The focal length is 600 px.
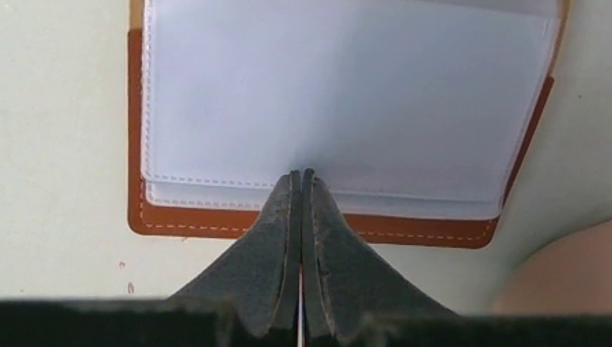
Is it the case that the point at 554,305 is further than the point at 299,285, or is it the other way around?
the point at 554,305

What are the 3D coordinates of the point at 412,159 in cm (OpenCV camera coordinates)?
(2.7, -0.4, 14.9)

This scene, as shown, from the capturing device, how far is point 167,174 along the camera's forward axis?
0.487 feet

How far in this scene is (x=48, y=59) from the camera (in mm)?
142

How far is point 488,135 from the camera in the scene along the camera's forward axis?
0.15 meters

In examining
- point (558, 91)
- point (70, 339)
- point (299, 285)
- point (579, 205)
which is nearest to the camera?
point (70, 339)

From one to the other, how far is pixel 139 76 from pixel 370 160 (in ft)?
0.20

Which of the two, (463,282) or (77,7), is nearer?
(77,7)

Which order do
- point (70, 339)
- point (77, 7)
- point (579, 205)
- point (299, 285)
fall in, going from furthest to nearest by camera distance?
1. point (579, 205)
2. point (77, 7)
3. point (299, 285)
4. point (70, 339)

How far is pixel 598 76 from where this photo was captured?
155 mm

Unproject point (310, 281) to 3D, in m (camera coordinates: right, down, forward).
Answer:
(0.001, 0.015, 0.085)

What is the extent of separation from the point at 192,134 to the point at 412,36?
0.06m

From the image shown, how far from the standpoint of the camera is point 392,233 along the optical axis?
168 mm

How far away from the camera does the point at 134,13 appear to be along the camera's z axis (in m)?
0.14

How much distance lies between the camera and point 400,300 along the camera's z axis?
0.251 feet

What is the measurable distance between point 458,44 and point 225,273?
3.16 inches

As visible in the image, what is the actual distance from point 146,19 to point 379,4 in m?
0.05

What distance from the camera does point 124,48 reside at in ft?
0.47

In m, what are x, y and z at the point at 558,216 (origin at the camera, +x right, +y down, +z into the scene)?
(0.075, 0.013, 0.178)

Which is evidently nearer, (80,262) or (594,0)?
(594,0)

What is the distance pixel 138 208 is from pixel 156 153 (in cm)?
2.1

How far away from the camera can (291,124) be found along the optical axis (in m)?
0.14

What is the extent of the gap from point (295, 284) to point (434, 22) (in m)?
0.08
